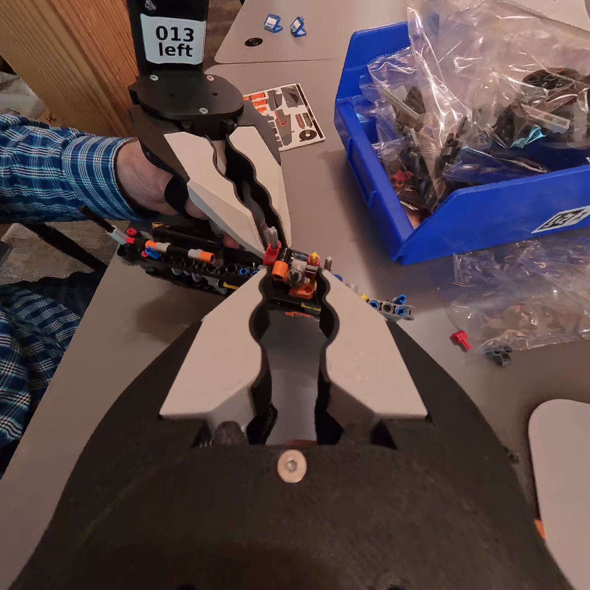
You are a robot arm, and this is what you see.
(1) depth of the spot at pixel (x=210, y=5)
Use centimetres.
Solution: 253.5
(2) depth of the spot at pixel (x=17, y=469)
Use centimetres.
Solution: 19.5
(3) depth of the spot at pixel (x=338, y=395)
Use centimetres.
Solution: 6.9
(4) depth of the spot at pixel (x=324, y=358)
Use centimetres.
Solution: 7.9
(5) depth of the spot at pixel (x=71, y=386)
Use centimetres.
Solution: 22.0
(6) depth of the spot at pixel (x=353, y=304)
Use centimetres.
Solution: 10.3
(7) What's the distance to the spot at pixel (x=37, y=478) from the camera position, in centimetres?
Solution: 19.1
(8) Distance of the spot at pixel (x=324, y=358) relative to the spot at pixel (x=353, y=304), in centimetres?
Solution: 3.3
